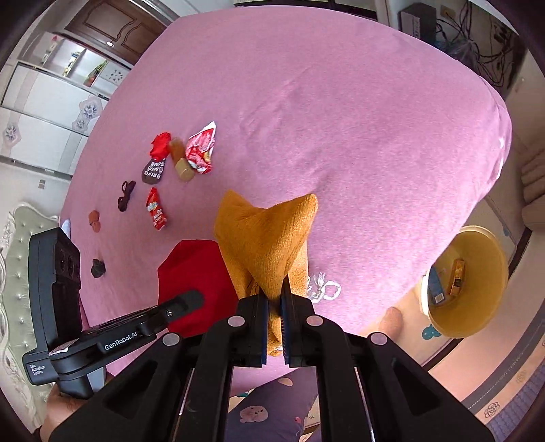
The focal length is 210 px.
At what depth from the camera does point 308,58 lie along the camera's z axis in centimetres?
29.1

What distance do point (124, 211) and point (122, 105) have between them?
740mm

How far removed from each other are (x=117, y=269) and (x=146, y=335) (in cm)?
56.4

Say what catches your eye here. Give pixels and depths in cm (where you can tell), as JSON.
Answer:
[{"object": "grey sock", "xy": [153, 170], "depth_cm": 41.6}, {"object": "mustard drawstring pouch", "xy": [266, 245], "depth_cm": 9.9}, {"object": "yellow bin", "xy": [470, 282]}, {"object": "dark hair tie", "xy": [126, 196]}, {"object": "red bag", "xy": [194, 279]}, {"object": "bed", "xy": [341, 102], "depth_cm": 25.4}]

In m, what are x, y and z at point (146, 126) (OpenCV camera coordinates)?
(-0.394, -0.323, 0.526)

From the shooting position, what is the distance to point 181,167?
358mm

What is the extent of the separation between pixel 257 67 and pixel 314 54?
0.405 ft

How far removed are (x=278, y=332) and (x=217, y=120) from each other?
15.39 inches

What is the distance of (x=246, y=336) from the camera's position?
0.07 meters

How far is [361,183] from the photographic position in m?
0.23

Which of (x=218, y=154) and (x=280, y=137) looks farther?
(x=218, y=154)

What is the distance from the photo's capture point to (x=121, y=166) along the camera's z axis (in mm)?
574

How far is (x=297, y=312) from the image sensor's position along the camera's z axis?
3.44 inches

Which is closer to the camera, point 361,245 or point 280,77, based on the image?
point 361,245

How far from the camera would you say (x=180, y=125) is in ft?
1.41

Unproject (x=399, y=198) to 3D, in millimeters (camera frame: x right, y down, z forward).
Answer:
(148, -34, 209)

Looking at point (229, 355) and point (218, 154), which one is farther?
point (218, 154)

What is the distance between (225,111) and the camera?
1.187ft
